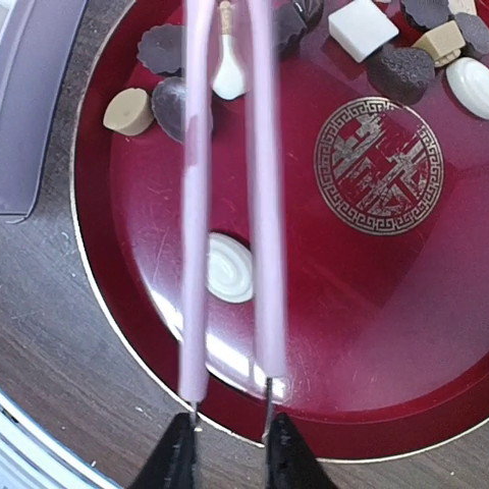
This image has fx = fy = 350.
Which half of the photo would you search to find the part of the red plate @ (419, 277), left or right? right
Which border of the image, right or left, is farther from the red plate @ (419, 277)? left
